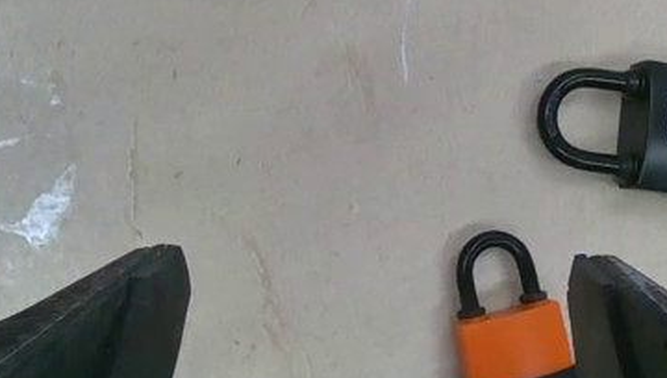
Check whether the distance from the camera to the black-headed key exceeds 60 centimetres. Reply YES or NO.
Not found.
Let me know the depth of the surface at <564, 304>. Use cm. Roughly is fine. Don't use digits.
Thirty-two centimetres.
